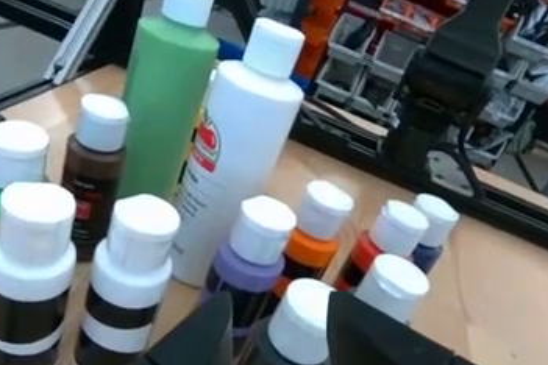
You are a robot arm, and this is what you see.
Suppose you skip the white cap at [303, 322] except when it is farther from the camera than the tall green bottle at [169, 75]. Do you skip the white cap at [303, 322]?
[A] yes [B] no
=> [A] yes
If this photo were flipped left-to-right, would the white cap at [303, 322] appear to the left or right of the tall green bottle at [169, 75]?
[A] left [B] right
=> [A] left
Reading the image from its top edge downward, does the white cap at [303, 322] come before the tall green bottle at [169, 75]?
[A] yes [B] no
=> [B] no
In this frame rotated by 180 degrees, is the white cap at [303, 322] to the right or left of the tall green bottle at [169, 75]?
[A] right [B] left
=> [B] left
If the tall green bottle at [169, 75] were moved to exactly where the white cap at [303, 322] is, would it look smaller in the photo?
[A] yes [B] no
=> [B] no
